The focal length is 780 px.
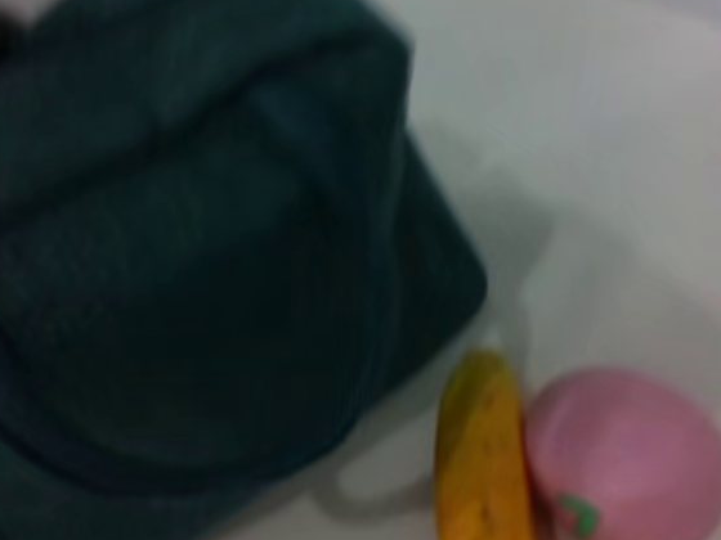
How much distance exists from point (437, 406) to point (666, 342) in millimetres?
106

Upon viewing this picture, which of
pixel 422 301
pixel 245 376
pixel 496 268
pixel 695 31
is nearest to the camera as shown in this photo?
pixel 245 376

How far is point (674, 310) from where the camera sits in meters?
0.36

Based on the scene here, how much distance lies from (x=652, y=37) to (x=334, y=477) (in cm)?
34.6

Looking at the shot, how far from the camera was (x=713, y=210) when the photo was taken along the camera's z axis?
1.280ft

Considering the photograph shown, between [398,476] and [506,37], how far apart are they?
33.5cm

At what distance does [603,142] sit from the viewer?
0.45 m

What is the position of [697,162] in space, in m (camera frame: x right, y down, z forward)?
(0.180, -0.058, 0.415)

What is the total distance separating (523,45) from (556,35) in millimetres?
23

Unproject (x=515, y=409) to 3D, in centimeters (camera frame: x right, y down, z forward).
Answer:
(6.3, 5.7, 31.6)

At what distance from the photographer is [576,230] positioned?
405 mm

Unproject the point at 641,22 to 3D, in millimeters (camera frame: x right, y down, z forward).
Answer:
(184, -163, 508)

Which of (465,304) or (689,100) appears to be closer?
(465,304)

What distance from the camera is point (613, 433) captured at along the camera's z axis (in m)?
0.28

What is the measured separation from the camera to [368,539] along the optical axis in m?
0.32

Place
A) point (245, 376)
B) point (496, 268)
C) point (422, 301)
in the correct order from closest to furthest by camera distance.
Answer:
point (245, 376)
point (422, 301)
point (496, 268)

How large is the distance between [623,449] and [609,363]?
0.251 ft

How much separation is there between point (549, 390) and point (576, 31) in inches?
12.18

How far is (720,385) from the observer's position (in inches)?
12.89

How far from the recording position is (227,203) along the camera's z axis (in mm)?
237

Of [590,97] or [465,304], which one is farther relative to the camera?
[590,97]

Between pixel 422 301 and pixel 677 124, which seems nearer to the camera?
pixel 422 301

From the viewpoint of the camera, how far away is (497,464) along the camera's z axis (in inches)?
11.79
